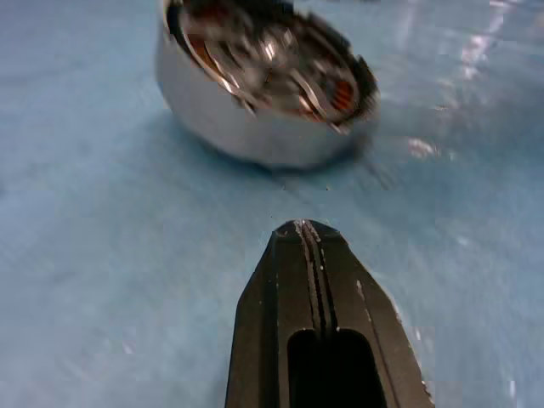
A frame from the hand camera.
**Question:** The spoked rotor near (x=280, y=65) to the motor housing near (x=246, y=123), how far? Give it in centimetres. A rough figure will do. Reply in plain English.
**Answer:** 4 centimetres

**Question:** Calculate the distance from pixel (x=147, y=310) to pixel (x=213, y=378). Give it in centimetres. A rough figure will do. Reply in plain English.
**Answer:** 3 centimetres

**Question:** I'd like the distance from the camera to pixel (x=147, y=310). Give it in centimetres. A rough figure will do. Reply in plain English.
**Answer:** I'd estimate 10 centimetres.

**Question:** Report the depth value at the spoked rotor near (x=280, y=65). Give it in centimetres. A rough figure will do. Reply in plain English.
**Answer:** It's about 15 centimetres away.

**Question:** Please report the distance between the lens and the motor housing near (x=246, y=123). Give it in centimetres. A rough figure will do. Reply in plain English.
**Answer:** Roughly 13 centimetres from the viewpoint.

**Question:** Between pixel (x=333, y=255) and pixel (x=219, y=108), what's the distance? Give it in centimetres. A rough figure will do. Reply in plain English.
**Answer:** About 8 centimetres, straight-line.

